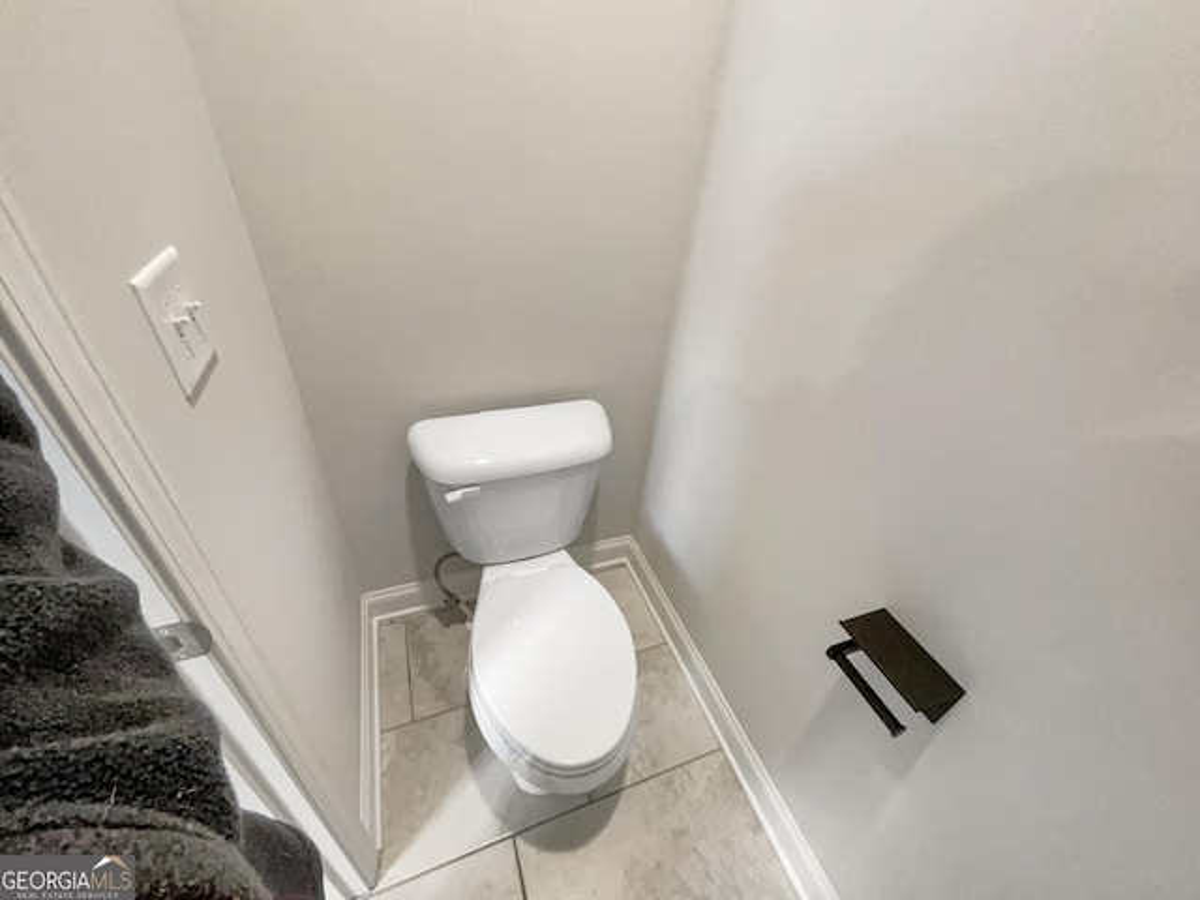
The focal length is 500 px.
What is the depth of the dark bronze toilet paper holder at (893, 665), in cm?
68.5
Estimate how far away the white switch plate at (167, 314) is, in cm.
48.0
